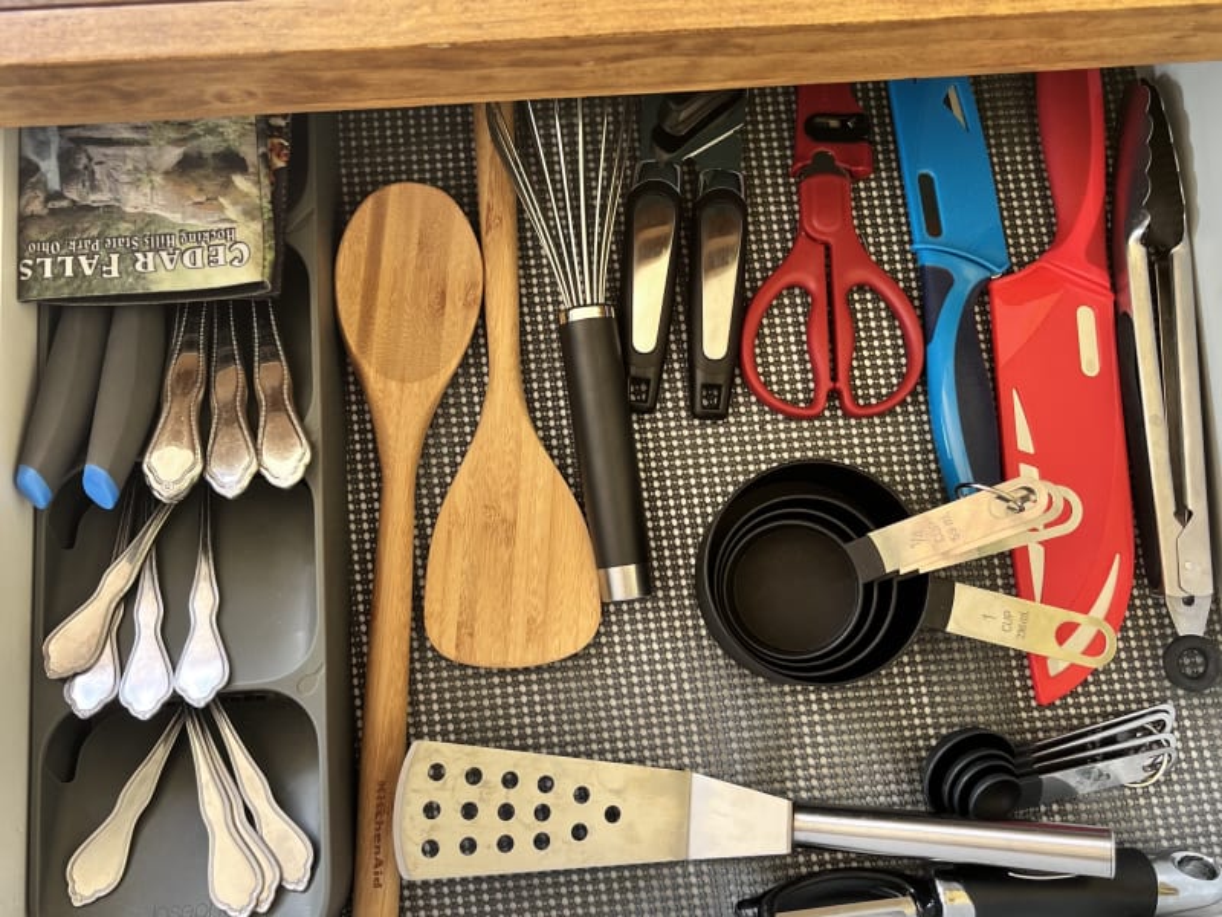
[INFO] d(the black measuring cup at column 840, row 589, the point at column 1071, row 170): 200 millimeters
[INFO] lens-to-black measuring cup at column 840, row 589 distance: 692 millimeters
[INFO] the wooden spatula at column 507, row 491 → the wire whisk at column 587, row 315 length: 78 millimeters
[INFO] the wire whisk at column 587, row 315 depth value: 670 millimeters
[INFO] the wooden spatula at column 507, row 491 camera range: 682 millimeters
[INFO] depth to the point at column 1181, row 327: 688 millimeters
